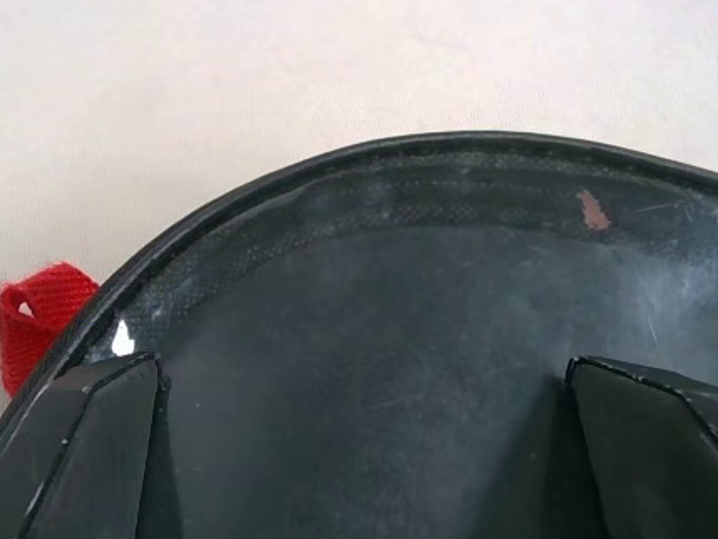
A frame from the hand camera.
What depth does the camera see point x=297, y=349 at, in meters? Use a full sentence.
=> In this image, the depth of point x=297, y=349 is roughly 0.110 m.
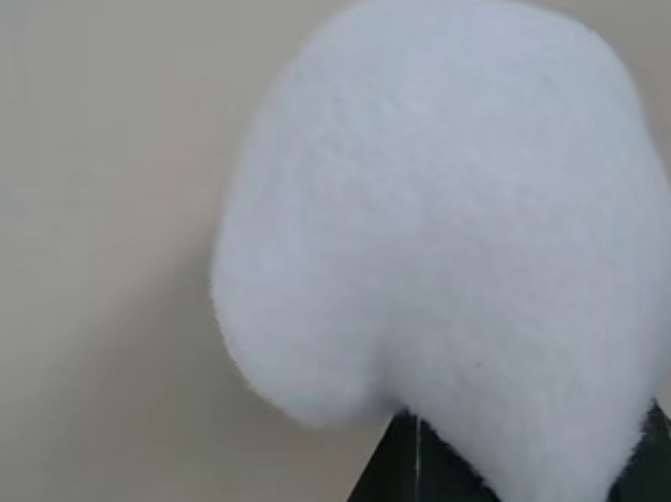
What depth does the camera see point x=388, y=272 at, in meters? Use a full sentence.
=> In this image, the depth of point x=388, y=272 is roughly 0.069 m.
